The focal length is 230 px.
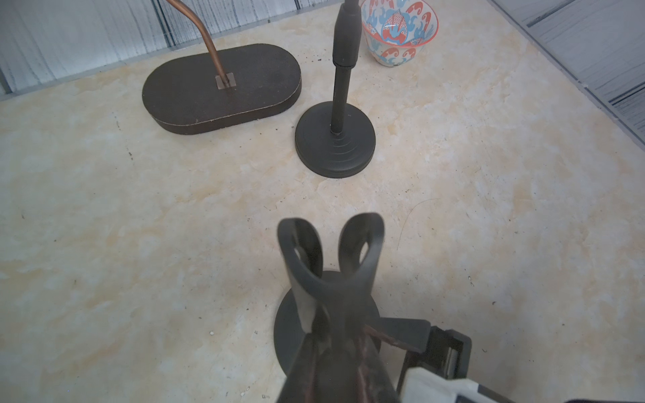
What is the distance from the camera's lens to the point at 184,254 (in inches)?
10.24

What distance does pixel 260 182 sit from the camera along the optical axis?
296mm

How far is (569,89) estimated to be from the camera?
394 millimetres

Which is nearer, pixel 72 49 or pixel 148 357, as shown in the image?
pixel 148 357

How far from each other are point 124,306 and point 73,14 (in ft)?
1.21

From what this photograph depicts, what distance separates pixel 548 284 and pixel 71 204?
587 millimetres

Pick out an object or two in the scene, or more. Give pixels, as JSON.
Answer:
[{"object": "clip", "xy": [337, 292]}]

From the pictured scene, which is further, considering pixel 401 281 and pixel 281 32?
pixel 281 32

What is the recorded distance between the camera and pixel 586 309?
0.888 ft

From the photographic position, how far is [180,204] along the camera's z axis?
279mm

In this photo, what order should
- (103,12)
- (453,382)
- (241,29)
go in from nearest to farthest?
(453,382) → (103,12) → (241,29)

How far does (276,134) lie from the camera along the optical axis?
323 millimetres

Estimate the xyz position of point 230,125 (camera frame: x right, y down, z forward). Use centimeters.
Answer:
(-14.0, -11.6, 31.7)

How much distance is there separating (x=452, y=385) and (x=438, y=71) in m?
0.43

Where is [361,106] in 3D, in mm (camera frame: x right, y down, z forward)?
(49, -155, 350)

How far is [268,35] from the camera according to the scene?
0.39m

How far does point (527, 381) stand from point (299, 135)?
0.38m

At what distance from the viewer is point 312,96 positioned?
35.0cm
